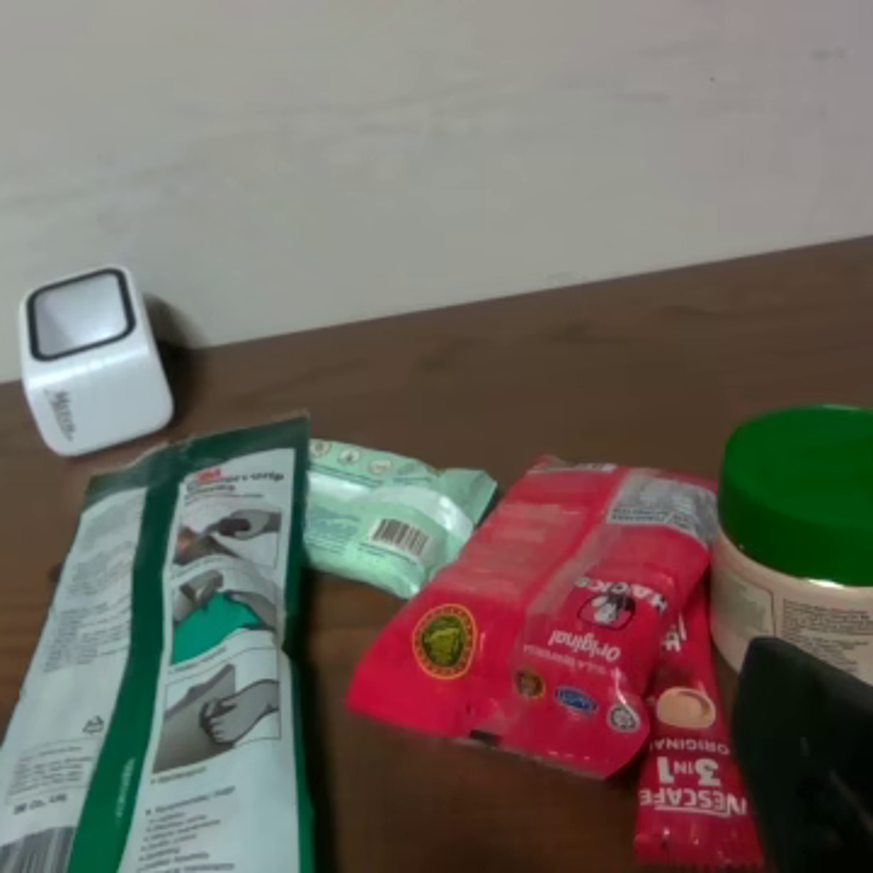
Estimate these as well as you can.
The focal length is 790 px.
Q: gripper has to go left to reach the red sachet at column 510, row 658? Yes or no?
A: No
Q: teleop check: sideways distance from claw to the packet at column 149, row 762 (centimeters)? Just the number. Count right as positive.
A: -6.3
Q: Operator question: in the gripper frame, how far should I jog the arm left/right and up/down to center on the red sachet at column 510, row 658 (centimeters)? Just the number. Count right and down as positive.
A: (6.4, 11.2)
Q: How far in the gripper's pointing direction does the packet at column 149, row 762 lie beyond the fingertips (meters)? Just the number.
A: 0.134
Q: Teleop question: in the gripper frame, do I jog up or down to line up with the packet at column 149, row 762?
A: down
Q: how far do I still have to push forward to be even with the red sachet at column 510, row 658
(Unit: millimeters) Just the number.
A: 143
